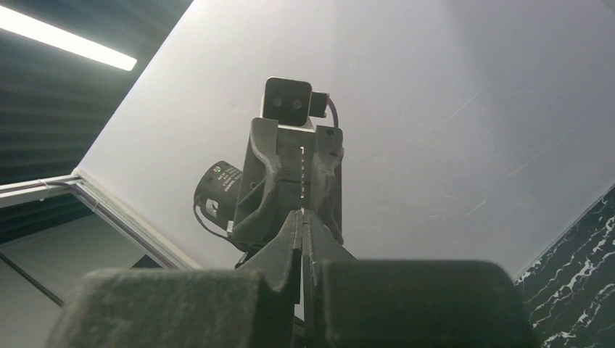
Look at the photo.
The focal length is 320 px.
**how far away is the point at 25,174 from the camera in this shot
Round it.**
Around 274cm.

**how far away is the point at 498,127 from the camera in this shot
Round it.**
Around 69cm.

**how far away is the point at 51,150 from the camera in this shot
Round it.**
Around 281cm.

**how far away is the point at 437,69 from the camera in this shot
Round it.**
Around 68cm.

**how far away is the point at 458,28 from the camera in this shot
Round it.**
Around 67cm.

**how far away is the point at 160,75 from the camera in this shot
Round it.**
Around 74cm.

